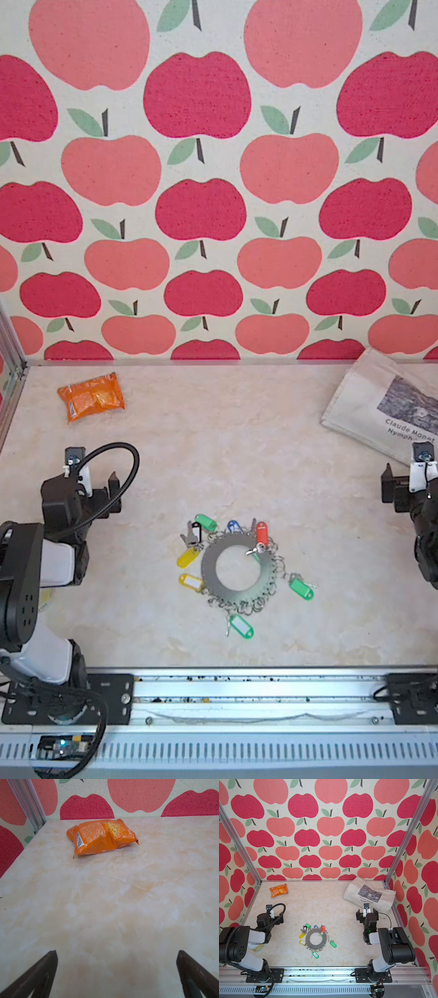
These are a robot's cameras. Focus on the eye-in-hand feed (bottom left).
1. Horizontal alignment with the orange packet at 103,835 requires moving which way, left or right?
With respect to the fingers, the orange packet at 103,835 is located on the left.
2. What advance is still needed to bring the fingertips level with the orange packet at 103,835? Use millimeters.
Only counting the approach direction, the orange packet at 103,835 is forward of the fingertip plane by 184 mm.
